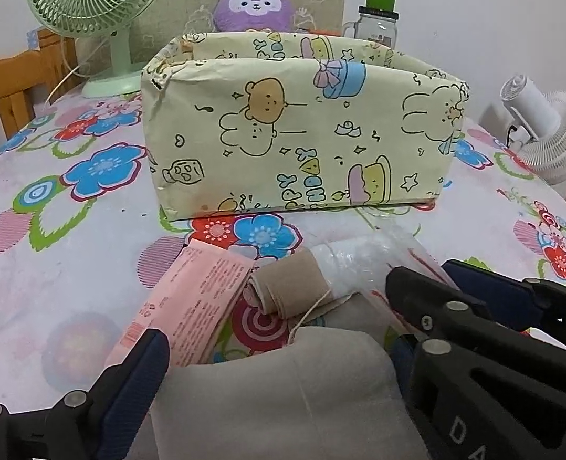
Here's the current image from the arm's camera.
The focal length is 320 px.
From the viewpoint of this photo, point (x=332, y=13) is 549 mm away.
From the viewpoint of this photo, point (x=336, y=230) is 199 mm away.
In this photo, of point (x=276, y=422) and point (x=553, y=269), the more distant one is point (x=553, y=269).
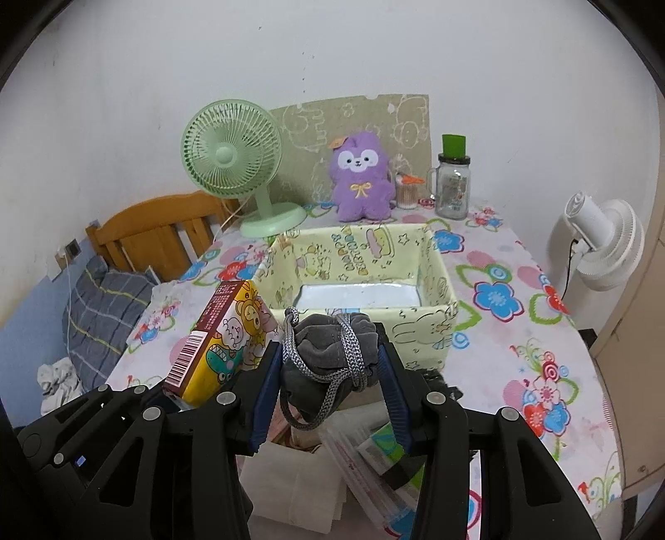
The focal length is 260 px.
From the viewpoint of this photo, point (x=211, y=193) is 484 mm away.
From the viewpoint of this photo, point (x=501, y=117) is 438 mm away.
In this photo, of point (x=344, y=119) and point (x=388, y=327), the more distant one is point (x=344, y=119).
